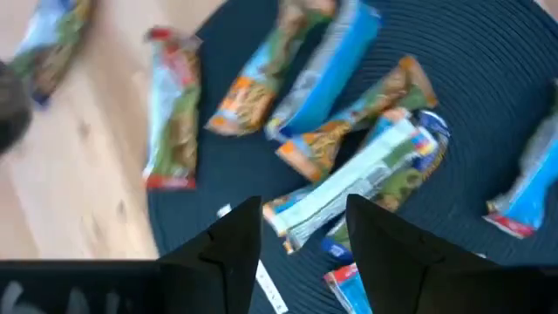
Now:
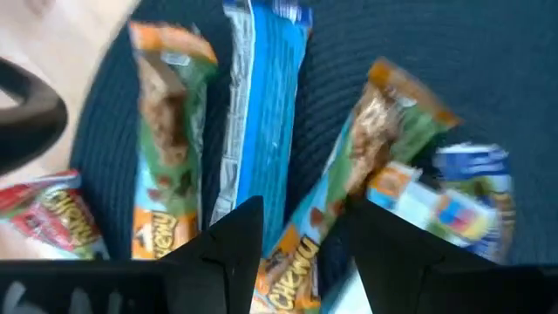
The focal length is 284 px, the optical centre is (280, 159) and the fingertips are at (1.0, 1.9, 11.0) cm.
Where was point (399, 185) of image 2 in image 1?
[398, 116]
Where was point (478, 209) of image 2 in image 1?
[430, 140]
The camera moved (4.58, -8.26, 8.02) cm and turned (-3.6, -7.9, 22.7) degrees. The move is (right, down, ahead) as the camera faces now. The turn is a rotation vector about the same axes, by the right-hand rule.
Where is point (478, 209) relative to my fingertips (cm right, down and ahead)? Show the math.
Same point in image 1: (430, 140)
Lens distortion: small
With the camera's turn undone = (430, 140) rotated by (3.6, 7.9, -22.7) degrees = (461, 50)
Parallax in y = 50 - 209 = -159 px
Pixels from centre = 50 - 159 = -109 px
Depth = (focal length · move down - pixels from centre · move ahead) / parallax = (284 · (-8.26) - (-109) · 8.02) / (-159) = (-2345.84 - (-874.18)) / (-159) = -1471.66 / (-159) = 9.3 cm
Right of the camera = (x - centre x) · depth / focal length = (478 - 280) · 9.3 / 284 = 6.5 cm
Down from the camera = (y - centre y) · depth / focal length = (209 - 159) · 9.3 / 284 = 1.6 cm
Offset = (right, down, depth) - fingertips = (6.5, 1.6, 9.3) - (1.0, 1.9, 11.0) = (5.5, -0.3, -1.7) cm
Would the fingertips close on that exact spot? no
